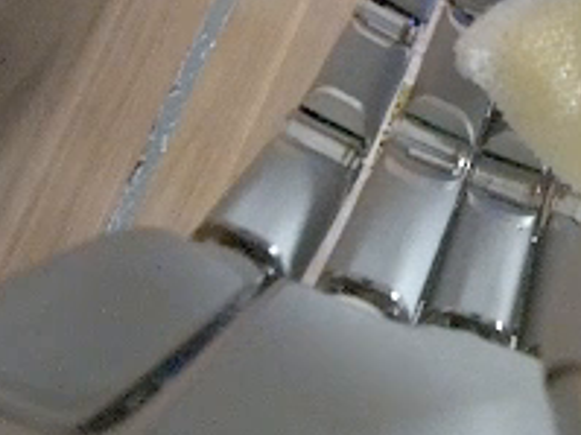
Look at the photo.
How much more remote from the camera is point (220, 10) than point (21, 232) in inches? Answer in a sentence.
My estimate is 2.0 inches.
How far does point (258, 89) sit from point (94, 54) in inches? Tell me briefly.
Just about 5.7 inches.
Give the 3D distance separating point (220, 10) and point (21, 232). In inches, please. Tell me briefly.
roughly 4.1 inches
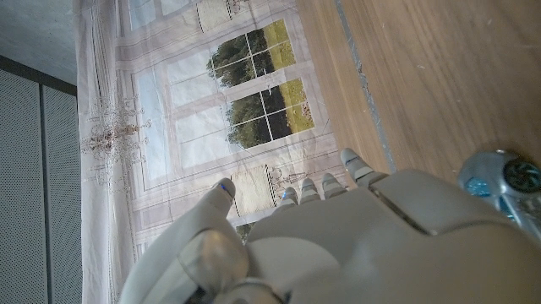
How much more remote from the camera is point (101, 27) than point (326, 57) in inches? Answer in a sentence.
My estimate is 11.3 inches.
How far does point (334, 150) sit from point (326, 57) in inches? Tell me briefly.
Just about 8.0 inches.
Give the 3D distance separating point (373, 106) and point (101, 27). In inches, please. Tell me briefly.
roughly 37.3 inches
